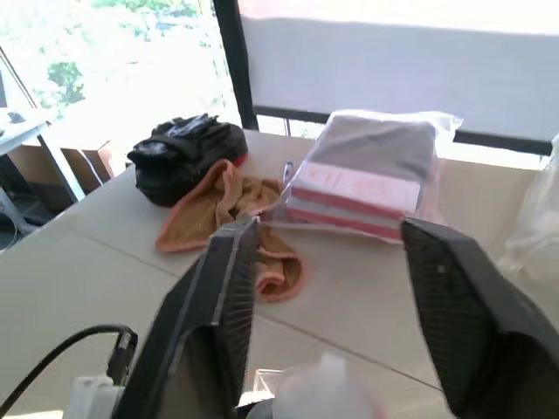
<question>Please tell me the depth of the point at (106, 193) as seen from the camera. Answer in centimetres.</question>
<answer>64.7 centimetres</answer>
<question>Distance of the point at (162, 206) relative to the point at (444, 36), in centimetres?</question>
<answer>64.7 centimetres</answer>
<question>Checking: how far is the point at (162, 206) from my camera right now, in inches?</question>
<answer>23.0 inches</answer>
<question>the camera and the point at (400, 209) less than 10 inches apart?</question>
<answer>no</answer>
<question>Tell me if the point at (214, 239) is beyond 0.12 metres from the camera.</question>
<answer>no</answer>
